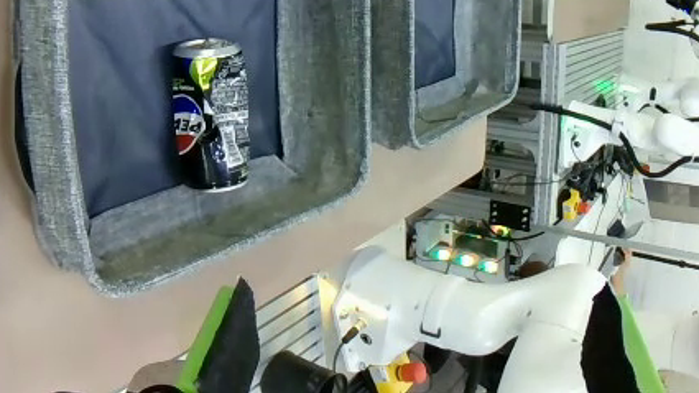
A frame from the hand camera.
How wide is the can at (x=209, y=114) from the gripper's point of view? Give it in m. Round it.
About 0.06 m

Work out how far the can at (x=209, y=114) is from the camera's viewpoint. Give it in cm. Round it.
About 43 cm

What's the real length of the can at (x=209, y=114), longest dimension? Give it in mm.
About 114 mm

